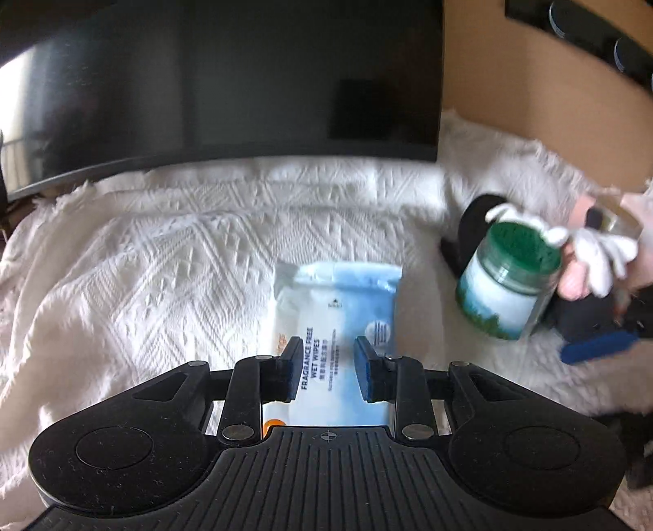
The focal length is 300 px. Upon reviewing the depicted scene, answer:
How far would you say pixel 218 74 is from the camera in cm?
25.1

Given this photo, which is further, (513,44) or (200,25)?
(513,44)

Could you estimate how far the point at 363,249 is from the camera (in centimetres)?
24.1

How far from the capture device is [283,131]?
289 mm

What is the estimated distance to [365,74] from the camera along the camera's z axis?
0.815 ft

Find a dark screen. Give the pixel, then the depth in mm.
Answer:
(228, 78), 254 mm

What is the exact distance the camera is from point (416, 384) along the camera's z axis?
8.0cm

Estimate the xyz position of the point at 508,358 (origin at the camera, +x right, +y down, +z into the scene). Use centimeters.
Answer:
(14.5, 7.0, 21.0)

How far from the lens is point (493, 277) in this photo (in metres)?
0.192

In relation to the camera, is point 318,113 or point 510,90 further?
point 510,90

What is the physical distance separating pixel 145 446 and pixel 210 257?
18.5 cm

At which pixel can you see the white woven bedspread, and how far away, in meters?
(143, 262), 0.208 meters

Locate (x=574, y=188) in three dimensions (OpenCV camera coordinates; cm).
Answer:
(38.3, -12.9, 34.8)

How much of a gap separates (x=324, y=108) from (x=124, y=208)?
237 mm

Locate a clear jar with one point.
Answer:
[504,286]

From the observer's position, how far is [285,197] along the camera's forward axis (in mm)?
309

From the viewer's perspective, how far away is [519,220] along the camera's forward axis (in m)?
0.222

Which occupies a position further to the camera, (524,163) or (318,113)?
(524,163)

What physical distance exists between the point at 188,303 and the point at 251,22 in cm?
26.8

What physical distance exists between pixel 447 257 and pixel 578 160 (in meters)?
0.375
